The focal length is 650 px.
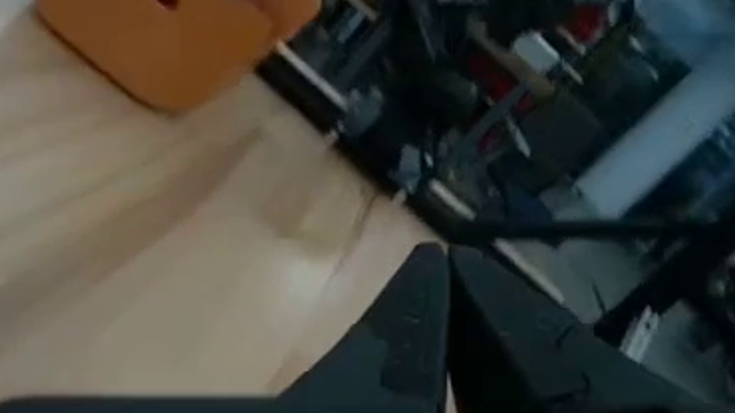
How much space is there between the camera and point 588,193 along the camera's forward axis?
16.331ft

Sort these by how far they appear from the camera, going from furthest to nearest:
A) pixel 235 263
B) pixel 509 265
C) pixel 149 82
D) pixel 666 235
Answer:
pixel 509 265 > pixel 666 235 > pixel 149 82 > pixel 235 263

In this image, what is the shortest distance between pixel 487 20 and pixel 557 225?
0.30 m

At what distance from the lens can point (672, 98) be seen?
471.8 centimetres

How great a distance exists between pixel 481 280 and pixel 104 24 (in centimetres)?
47.4

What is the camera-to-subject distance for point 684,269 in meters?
0.76

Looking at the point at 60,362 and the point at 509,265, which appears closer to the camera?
the point at 60,362

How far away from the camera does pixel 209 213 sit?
474mm

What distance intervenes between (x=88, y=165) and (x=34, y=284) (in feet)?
0.38

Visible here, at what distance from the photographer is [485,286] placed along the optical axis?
87mm

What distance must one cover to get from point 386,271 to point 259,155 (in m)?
0.16

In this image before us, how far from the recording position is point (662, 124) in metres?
4.77

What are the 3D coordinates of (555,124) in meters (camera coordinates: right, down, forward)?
(1.112, -0.488, 3.745)

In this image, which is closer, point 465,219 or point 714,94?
point 465,219

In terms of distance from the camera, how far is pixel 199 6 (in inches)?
18.37

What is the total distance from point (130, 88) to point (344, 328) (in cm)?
25.1

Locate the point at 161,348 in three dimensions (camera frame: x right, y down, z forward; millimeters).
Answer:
(-108, 74, 347)

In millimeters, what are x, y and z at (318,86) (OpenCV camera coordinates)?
(-63, -158, 839)

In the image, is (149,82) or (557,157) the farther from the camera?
(557,157)

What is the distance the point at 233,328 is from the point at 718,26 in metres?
5.14

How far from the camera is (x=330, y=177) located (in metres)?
0.68

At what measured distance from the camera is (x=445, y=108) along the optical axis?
0.74 metres

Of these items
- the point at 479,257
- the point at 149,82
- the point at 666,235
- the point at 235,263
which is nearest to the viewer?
the point at 479,257
